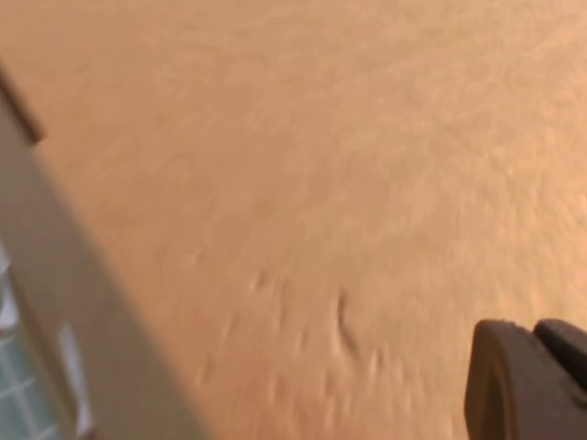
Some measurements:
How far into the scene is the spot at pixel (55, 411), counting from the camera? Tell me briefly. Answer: 46.2 cm.
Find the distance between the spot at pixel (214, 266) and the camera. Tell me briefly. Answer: It's roughly 18.3 cm from the lens.
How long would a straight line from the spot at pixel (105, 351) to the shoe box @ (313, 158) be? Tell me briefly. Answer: Just about 9.8 cm.
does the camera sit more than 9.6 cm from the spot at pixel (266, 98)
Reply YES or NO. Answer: YES
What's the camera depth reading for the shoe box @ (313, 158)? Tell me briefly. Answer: 21.8 cm from the camera.
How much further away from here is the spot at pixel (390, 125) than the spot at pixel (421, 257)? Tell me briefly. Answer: The spot at pixel (390, 125) is 4.1 cm farther back.
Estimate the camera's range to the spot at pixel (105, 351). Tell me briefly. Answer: The spot at pixel (105, 351) sits about 22.5 cm away.
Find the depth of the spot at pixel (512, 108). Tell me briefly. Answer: I'd estimate 24.9 cm.
